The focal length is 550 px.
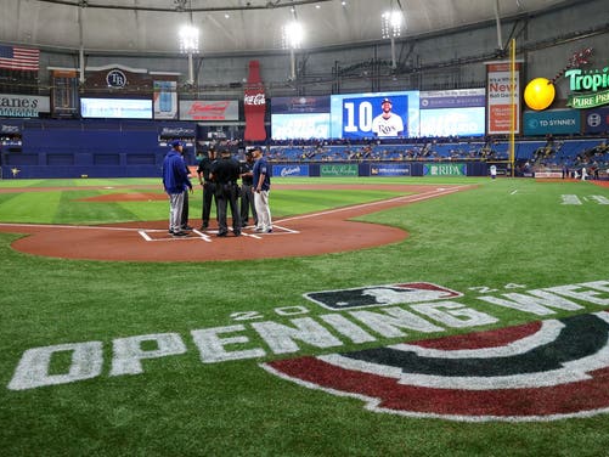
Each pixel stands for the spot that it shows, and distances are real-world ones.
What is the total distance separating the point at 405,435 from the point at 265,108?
73100mm

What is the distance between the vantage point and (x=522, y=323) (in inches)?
205

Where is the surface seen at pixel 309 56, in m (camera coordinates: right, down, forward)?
(0.70, -23.34, 74.29)

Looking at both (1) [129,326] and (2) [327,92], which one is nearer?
(1) [129,326]

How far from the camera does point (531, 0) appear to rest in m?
55.4

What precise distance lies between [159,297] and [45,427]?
342 cm

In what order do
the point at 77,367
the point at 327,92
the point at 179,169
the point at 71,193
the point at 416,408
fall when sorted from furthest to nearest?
the point at 327,92, the point at 71,193, the point at 179,169, the point at 77,367, the point at 416,408

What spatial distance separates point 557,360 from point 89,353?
3773mm

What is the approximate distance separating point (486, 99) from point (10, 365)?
62181 millimetres

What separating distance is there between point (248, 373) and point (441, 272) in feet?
15.0

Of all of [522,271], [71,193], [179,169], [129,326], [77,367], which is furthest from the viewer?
[71,193]

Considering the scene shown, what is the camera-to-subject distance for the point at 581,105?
53.2 m

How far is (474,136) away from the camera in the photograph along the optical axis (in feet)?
202

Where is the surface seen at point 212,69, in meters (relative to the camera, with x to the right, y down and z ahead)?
(-12.94, -22.34, 77.98)

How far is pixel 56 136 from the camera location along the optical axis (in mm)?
64852

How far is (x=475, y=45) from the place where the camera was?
62969 millimetres

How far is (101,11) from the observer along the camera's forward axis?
7199 centimetres

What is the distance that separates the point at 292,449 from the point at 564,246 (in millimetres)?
8772

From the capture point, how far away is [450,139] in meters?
62.9

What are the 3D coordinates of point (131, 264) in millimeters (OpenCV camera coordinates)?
(-2817, 587, 9159)

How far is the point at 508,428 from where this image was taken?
309 cm

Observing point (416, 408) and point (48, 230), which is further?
point (48, 230)

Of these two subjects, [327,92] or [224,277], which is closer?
[224,277]
